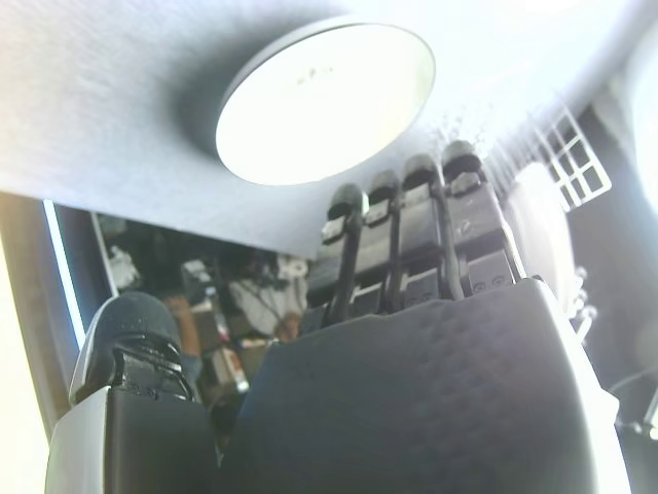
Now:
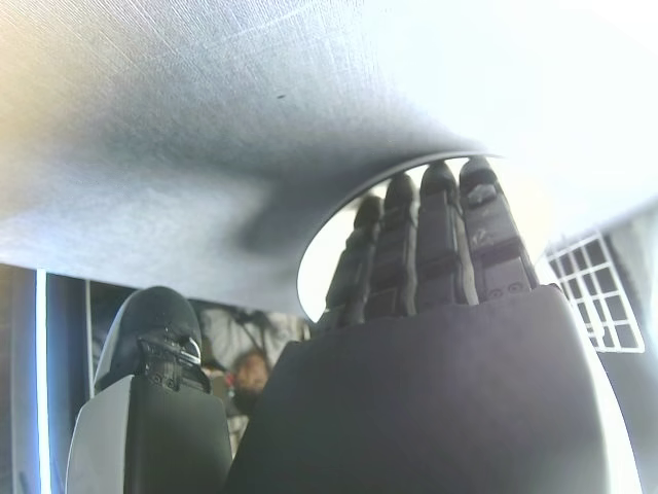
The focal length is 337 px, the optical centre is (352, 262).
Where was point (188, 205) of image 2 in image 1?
[119, 95]
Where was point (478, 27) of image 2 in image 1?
out of view
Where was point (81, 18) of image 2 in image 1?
out of view
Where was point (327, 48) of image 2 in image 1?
out of view
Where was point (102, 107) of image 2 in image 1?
out of view
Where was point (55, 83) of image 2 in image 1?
out of view
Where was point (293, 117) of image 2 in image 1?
out of view
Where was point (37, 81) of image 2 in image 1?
out of view
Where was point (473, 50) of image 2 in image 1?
out of view
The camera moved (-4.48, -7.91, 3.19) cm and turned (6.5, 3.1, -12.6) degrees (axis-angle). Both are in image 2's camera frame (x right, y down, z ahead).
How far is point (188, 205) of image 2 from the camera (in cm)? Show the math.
Match in image 1: (119, 95)
Lens distortion: small
Corrected for the turn = (119, 95) rotated by (-6.5, -3.1, 12.6) degrees = (143, 88)
Disparity in y = 88 - 205 = -117 px
Pixels from centre = 88 - 262 = -174 px
Depth = (focal length * move down - pixels from centre * move ahead) / disparity = (337 * (-7.91) - (-174) * 3.19) / (-117) = (-2665.67 - (-555.06)) / (-117) = -2110.61 / (-117) = 18.0 cm
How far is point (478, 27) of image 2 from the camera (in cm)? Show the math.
Match in image 1: out of view, so can't triangulate
Estimated depth ~ 10.8 cm
